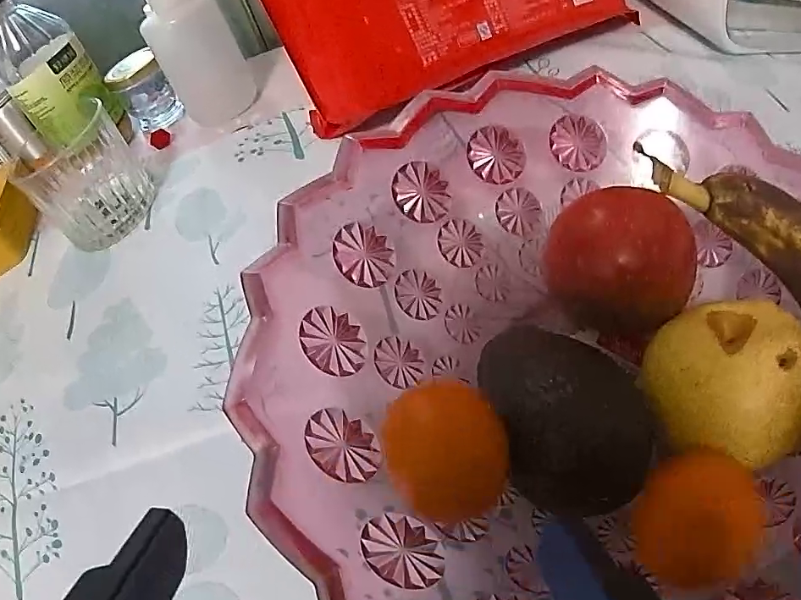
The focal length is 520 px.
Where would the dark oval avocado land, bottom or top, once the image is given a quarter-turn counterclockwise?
top
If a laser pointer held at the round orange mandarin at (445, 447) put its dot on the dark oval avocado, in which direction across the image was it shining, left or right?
right
